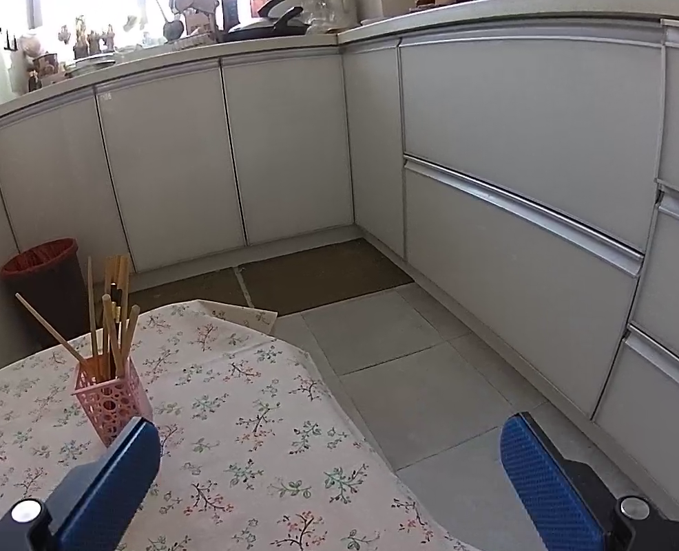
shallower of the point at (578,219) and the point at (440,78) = point at (578,219)
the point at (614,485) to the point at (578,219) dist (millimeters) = 487
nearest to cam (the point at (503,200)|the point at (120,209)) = point at (503,200)
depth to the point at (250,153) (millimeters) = 1329
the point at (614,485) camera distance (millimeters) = 586
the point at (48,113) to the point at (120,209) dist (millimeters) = 412
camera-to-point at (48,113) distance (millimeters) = 1017
